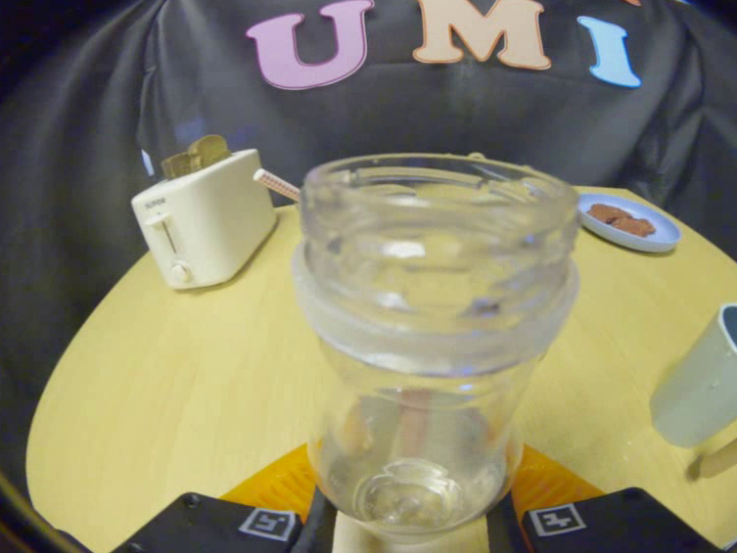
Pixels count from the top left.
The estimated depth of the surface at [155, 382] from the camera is 25.8 cm.
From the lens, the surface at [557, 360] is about 22.1 cm away.
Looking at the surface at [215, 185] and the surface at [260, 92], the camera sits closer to the surface at [215, 185].
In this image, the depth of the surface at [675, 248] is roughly 35.4 cm.
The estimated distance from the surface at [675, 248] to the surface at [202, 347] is 70.4 cm.
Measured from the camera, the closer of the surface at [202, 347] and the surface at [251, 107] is the surface at [202, 347].
